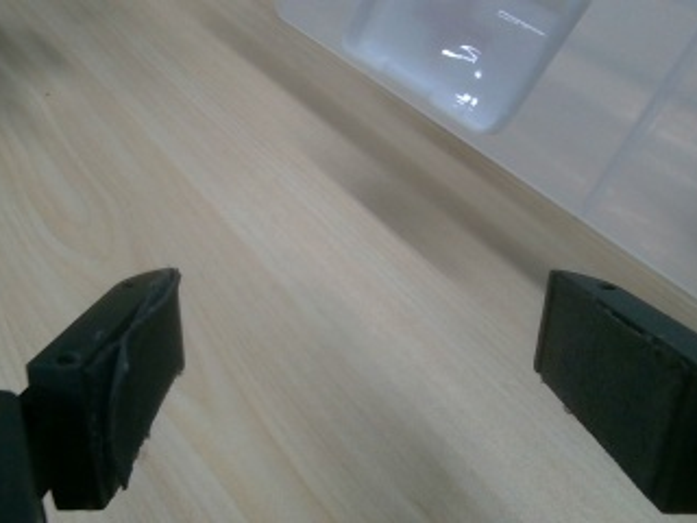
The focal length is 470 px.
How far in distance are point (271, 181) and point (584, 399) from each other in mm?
154

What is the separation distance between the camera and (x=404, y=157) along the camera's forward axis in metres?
0.213

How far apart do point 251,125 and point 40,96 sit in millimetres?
121

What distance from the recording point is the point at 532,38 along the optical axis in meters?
0.138

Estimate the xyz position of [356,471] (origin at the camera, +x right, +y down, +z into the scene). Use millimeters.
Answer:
(2, 67, 151)

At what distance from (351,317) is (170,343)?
0.094 m

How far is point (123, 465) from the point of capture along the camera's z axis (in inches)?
2.71

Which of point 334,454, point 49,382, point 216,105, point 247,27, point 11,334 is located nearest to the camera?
point 49,382

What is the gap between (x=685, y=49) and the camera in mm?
244

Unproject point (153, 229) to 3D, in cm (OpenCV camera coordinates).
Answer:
(-8.4, -1.4, 19.7)

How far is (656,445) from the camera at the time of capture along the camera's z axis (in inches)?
2.88

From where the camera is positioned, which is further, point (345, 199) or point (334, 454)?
point (345, 199)

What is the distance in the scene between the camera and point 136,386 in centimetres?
7.3

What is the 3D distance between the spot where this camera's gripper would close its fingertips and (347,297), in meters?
0.068

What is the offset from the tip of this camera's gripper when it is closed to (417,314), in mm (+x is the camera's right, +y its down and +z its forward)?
(24, 11, 64)

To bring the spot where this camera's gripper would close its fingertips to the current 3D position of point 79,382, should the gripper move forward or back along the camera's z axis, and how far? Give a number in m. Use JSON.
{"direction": "back", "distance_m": 0.052}

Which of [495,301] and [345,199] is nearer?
[495,301]

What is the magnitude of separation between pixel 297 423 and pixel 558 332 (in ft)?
0.311

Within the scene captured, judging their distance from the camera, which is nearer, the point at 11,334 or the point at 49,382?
the point at 49,382

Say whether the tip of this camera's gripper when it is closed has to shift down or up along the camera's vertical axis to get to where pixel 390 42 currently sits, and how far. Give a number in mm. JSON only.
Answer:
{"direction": "up", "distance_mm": 84}

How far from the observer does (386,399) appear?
0.162 meters

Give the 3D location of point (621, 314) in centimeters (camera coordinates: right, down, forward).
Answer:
(4.5, 0.9, 8.0)

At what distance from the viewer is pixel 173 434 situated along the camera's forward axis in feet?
0.513

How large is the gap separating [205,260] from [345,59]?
0.432ft

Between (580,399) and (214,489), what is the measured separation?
0.374 feet

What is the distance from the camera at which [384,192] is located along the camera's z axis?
20.4cm

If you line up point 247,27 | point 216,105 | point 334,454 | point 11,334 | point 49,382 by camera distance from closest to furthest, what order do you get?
point 49,382 → point 334,454 → point 11,334 → point 216,105 → point 247,27
